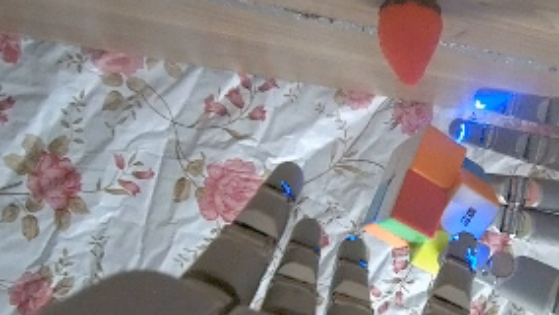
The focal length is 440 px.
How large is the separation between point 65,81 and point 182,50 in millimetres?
156

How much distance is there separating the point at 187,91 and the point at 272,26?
24.5 cm

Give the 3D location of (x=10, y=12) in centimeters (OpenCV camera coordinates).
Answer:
(-21.9, -10.9, 49.2)

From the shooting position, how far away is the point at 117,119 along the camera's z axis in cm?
61.2

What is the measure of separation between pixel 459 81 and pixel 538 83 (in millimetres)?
83

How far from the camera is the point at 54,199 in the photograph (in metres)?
0.608

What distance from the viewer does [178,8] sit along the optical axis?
39.3 cm

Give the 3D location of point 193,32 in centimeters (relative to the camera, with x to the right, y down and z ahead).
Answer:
(-6.7, -9.9, 45.5)

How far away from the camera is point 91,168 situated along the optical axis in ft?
2.000

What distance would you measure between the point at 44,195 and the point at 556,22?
22.43 inches

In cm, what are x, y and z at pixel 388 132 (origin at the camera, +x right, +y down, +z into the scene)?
(15.6, -3.3, 62.0)

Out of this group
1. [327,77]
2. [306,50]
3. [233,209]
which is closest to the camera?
[306,50]

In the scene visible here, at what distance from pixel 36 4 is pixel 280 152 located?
0.271m

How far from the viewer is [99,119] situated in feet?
2.006

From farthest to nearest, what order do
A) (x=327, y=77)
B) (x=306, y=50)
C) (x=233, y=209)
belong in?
1. (x=233, y=209)
2. (x=327, y=77)
3. (x=306, y=50)

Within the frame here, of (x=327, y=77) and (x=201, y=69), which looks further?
(x=201, y=69)

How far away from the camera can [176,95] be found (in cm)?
61.4

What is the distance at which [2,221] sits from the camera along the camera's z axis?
607 millimetres

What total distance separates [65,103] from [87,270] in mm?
182

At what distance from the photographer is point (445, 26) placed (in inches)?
12.53

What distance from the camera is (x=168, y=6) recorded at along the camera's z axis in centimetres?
39.8
